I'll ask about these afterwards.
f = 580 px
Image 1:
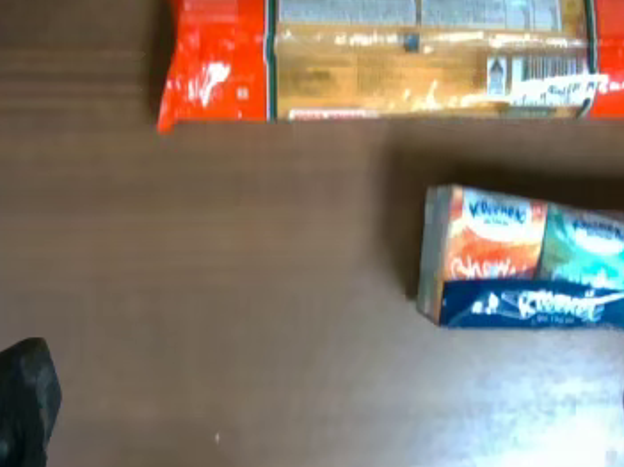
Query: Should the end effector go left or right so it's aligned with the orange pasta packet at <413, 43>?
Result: right
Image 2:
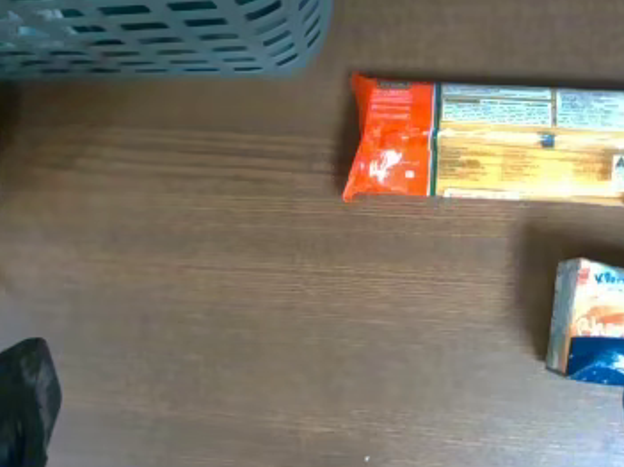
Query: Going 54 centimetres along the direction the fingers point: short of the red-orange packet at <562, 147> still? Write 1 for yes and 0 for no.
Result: 0
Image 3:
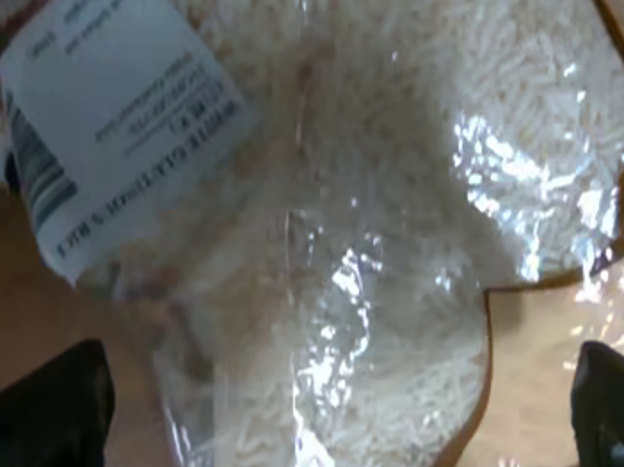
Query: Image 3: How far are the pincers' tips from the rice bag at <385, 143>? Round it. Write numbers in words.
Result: four centimetres
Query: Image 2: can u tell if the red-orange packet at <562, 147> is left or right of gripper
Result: right
